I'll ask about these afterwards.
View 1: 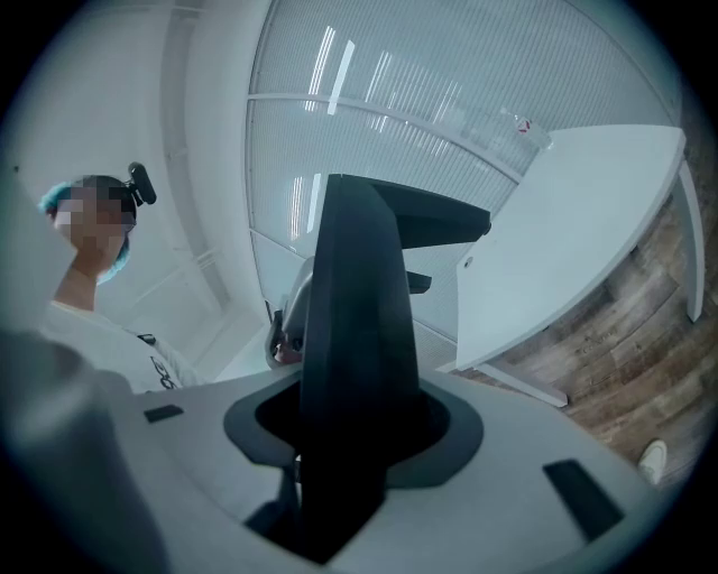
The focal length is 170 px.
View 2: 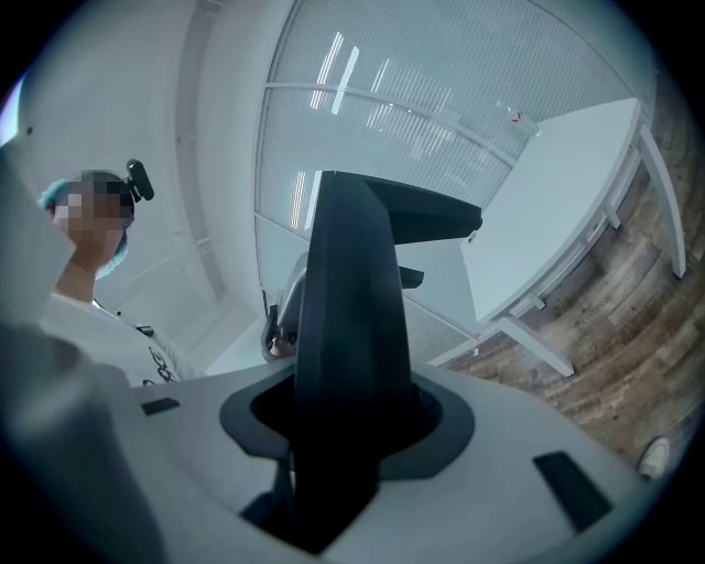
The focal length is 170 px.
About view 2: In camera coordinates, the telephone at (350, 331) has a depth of 73 mm.
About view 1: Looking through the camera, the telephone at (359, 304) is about 79 mm away.
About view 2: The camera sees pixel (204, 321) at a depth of 2248 mm.
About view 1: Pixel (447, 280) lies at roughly 925 mm from the camera.
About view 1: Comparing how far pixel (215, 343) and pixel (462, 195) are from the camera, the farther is pixel (215, 343).
